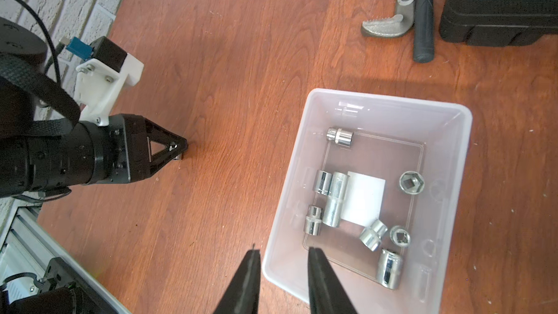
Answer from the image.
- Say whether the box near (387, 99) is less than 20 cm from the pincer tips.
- yes
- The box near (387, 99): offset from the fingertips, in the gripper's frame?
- 7.3 cm to the right; 4.7 cm up; 8.7 cm forward
